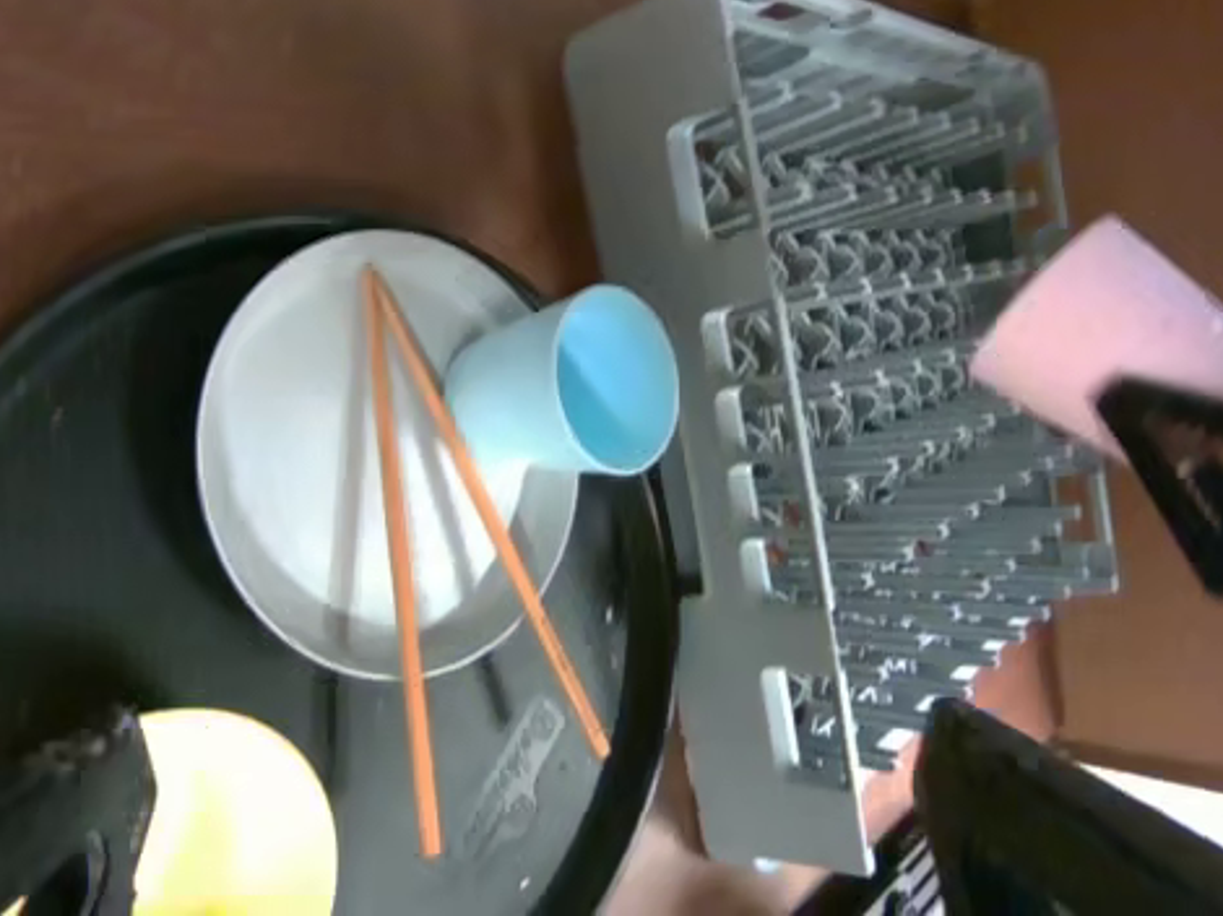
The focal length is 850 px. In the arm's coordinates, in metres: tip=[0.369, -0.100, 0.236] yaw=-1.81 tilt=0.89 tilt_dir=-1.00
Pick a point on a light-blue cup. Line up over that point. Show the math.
Light-blue cup: pixel (604, 420)
Where the gripper would land: (57, 625)
Error right in the image ≈ 0.197 m
Error up in the image ≈ 0.085 m
Image right, in the arm's axes = (cos(yaw), sin(yaw)) = (cos(-1.81), sin(-1.81)) = (-0.237, -0.972)
Image up, in the arm's axes = (-sin(yaw), cos(yaw)) = (0.972, -0.237)
Move = error right · image right + error up · image up = 0.197 · (-0.237, -0.972) + 0.085 · (0.972, -0.237) = (0.036, -0.212) m
Goal = tip + move = (0.369, -0.100) + (0.036, -0.212) = (0.405, -0.312) m
Distance to move = √(0.036² + (-0.212)²) = 0.215 m
Already lined up (within 0.02 m)? 0.215 ≥ 0.02, so no
